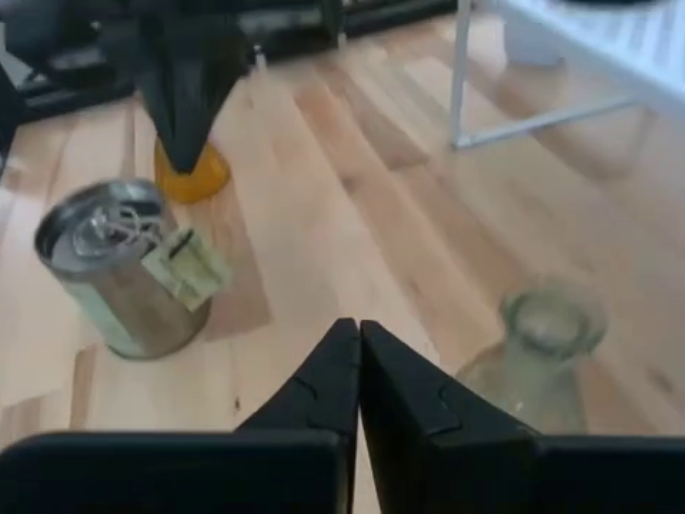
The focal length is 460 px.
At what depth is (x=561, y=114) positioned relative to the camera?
43.6cm

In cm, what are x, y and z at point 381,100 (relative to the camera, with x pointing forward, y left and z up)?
(48.6, -4.0, 16.2)

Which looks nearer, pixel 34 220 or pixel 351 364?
pixel 351 364

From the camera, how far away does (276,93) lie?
0.52m

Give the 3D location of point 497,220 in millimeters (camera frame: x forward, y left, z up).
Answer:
(349, -113, 27)

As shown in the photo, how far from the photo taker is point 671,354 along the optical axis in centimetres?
26.4

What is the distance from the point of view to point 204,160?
1.301 feet

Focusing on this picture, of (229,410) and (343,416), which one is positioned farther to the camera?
(229,410)

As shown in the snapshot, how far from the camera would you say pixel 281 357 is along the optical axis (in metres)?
0.28

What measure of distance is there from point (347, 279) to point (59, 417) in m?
0.20

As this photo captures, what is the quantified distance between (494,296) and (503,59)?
1.115ft

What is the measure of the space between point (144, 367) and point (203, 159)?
0.19 metres

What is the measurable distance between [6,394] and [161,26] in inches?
9.45

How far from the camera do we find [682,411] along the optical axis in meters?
0.24

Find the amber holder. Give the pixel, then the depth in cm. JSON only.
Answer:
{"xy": [194, 187], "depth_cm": 39.3}

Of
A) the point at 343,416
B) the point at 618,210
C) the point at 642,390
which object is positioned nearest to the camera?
the point at 343,416

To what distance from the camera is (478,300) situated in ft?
0.98

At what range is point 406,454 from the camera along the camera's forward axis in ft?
0.22
